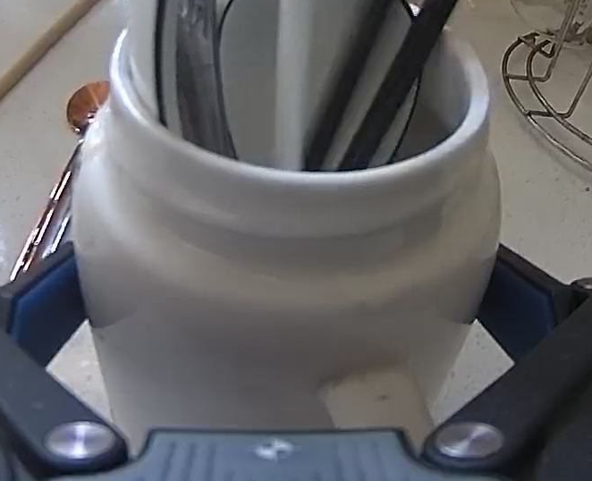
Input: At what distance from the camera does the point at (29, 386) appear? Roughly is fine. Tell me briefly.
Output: About 68 millimetres from the camera.
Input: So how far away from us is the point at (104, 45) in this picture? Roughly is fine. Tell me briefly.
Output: It's roughly 347 millimetres from the lens.
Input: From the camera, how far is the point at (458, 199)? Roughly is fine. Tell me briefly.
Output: The camera is 93 millimetres from the point at (458, 199).
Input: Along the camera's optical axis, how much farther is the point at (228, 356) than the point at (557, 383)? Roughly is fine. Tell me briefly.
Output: Around 24 millimetres, I think.
